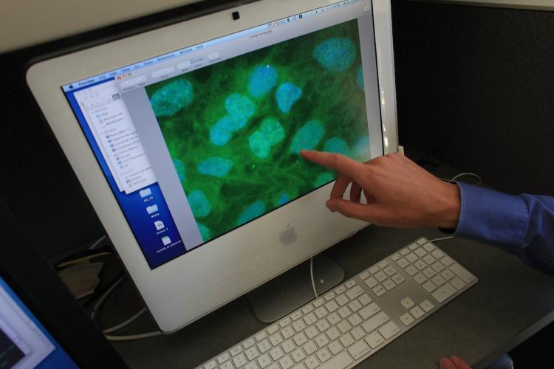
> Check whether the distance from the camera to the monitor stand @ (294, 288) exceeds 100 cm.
No
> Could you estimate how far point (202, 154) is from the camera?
Maybe 52.0 cm.
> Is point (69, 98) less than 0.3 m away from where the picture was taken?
No
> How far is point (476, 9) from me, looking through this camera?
I'd estimate 65.5 cm.
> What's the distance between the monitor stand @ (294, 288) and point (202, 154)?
Roughly 23.2 cm.
